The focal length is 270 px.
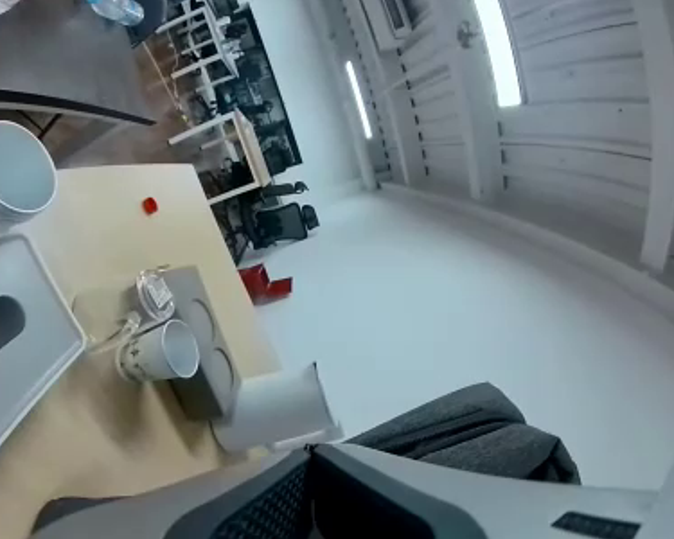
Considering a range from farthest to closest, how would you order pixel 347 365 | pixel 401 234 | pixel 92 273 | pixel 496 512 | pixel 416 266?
pixel 401 234 > pixel 416 266 > pixel 347 365 > pixel 92 273 > pixel 496 512

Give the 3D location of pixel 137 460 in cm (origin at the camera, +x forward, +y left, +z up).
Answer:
(22.4, 23.6, -22.5)

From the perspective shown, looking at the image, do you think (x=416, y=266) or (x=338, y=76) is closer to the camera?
(x=416, y=266)

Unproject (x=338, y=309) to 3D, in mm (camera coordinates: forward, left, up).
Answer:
(1684, -12, -252)

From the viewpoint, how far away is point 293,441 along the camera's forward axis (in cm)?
48.7

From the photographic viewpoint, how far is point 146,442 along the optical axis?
0.25 metres

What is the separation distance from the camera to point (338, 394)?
3.502 ft

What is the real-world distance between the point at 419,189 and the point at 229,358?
380.0 centimetres

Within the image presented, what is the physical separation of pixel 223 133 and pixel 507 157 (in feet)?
11.75

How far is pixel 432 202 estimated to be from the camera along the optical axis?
3.37 metres

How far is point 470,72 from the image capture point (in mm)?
2099

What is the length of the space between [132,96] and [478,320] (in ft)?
5.15

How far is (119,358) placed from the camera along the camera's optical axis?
0.26 metres

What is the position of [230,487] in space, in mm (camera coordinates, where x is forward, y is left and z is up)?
(62, 31, -65)

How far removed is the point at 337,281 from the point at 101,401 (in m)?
1.86

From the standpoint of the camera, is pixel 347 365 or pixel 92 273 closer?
pixel 92 273

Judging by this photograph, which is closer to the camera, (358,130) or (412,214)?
(412,214)

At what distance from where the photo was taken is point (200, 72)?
368.1 centimetres

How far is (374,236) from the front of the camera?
277.5cm

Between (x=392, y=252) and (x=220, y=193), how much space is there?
233.4 cm

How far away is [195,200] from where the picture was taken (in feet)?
2.32

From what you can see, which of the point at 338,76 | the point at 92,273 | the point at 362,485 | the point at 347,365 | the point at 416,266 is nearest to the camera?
the point at 362,485

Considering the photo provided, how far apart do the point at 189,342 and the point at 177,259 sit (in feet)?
0.87
